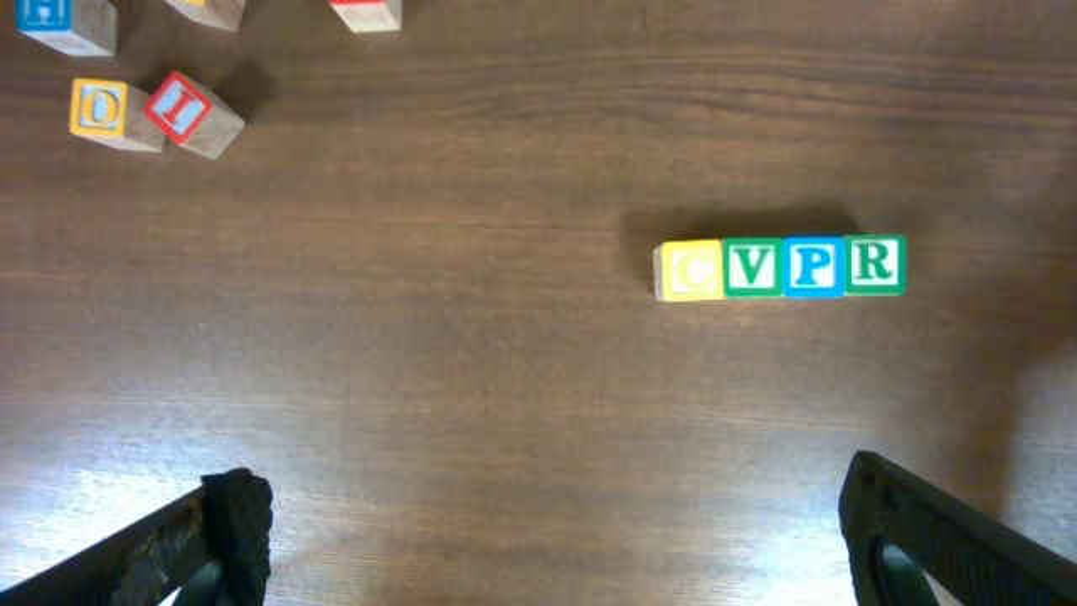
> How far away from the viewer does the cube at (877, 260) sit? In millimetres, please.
About 273 mm from the camera.
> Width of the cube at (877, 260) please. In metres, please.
Around 0.029 m across.
